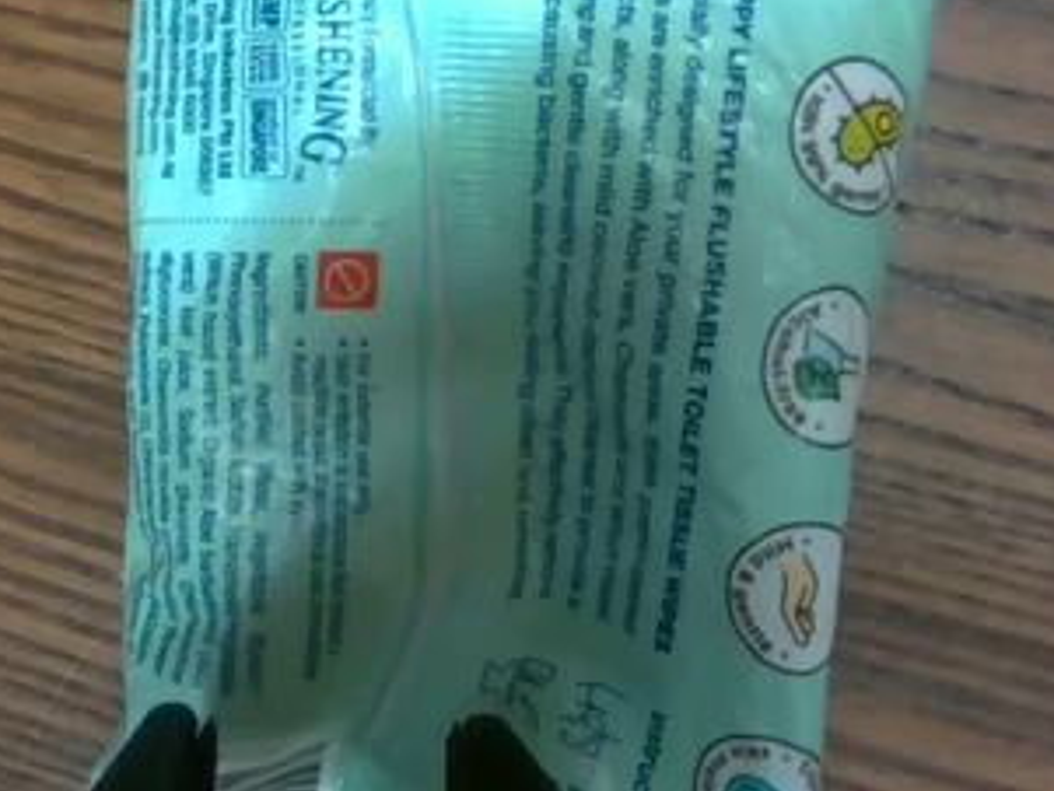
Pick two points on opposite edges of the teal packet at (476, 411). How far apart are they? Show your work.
Real size ~ 6.3 cm
Edge pixels: (131, 381), (849, 445)
Size in pixels = sqrt((849 - 131)**2 + (445 - 381)**2) = 721 px
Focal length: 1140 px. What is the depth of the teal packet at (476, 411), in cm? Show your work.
Depth = focal length * real size / size in pixels = 1140 * 6.3 / 721 = 10.0 cm
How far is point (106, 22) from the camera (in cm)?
13.6
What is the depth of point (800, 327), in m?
0.092
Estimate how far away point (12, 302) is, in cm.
13.8
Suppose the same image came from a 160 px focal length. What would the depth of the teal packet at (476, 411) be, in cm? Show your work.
Depth = focal length * real size / size in pixels = 160 * 6.3 / 721 = 1.4 cm
